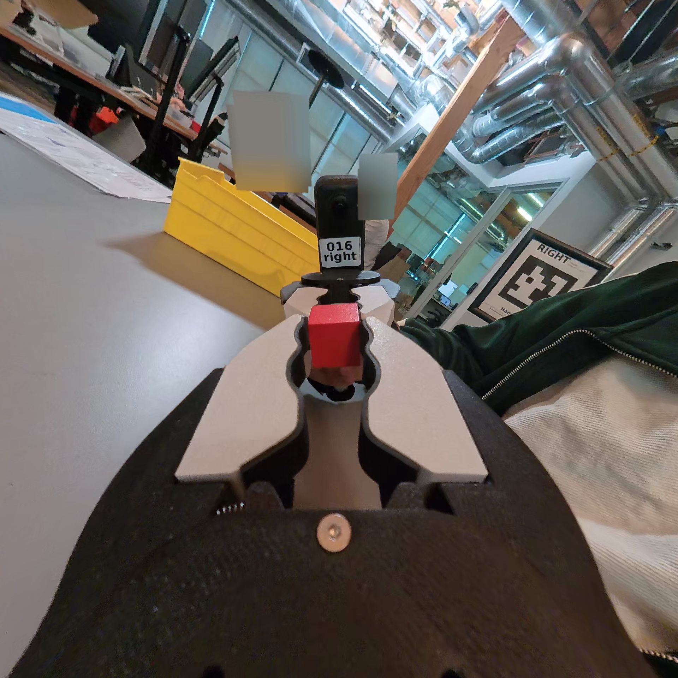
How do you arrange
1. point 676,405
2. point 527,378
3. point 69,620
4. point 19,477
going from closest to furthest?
point 69,620 → point 19,477 → point 676,405 → point 527,378

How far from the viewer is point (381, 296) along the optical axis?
20.7 cm

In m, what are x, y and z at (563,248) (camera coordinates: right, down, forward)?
(0.679, -0.274, 0.860)

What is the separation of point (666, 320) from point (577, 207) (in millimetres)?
3332

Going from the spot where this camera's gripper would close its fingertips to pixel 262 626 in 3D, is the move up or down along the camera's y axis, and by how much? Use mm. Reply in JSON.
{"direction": "down", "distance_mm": 50}

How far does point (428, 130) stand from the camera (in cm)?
368.5

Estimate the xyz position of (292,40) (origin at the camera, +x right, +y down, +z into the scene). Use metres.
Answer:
(-0.815, -5.196, 4.957)

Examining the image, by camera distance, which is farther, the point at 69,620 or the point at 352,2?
the point at 352,2

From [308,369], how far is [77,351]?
0.476ft

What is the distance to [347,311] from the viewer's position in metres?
0.145

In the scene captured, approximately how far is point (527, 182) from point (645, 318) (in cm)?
398.3

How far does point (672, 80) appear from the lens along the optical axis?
1.763m

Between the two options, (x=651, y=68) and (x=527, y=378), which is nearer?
(x=527, y=378)

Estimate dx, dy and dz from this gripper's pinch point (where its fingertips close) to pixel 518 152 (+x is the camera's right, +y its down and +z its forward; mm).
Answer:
(2247, -2333, 3419)

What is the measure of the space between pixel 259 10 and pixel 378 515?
24.344 feet

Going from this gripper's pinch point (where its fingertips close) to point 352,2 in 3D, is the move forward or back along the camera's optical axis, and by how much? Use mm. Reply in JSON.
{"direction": "forward", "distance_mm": 3298}

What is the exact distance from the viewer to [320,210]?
0.816 feet

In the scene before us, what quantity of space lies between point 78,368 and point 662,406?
0.431m

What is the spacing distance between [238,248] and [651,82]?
3.023 meters

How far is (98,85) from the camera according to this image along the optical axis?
6.262 feet

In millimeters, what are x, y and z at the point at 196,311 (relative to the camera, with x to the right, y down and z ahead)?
(-148, -29, 296)

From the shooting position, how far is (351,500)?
0.211 metres

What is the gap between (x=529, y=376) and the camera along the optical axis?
0.337m

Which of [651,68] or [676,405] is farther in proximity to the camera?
[651,68]

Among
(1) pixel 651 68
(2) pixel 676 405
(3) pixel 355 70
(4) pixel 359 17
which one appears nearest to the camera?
(2) pixel 676 405

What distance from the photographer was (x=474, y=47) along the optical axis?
118.85 inches

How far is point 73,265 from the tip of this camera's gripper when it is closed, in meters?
0.250
